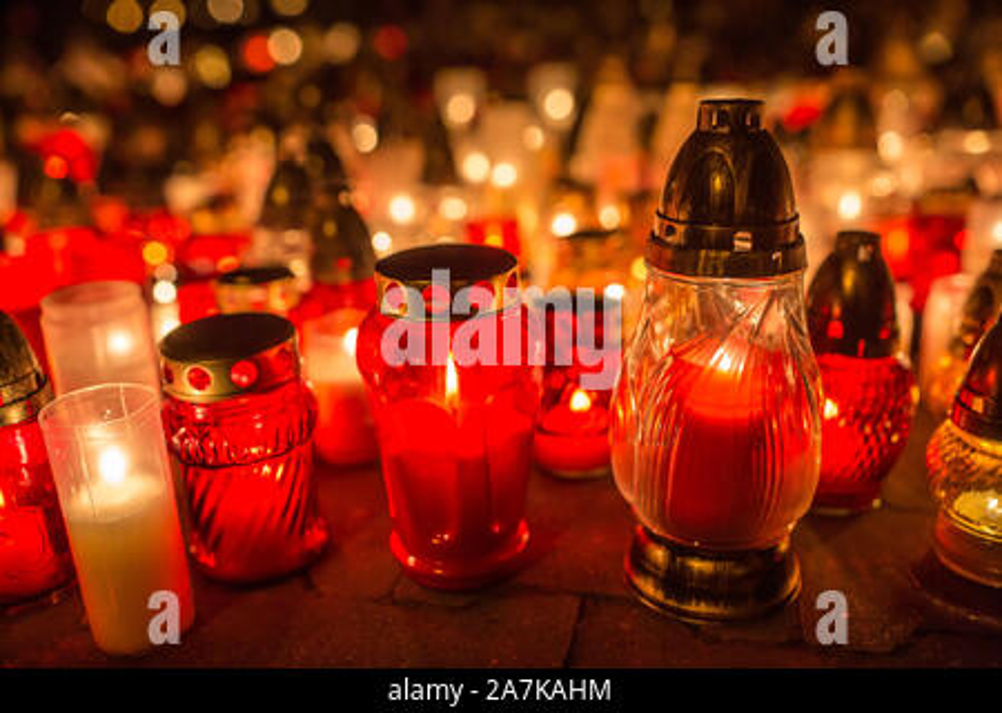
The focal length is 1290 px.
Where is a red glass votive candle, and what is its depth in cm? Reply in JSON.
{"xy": [453, 411], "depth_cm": 66.8}
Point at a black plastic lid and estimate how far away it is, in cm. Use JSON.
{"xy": [729, 201], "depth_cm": 61.1}
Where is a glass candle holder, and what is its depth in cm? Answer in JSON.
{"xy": [722, 382], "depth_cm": 64.8}
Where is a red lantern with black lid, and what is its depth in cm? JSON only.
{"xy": [858, 373], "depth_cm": 71.8}
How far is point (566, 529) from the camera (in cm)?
75.9
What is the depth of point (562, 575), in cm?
71.7
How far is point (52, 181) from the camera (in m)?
0.950
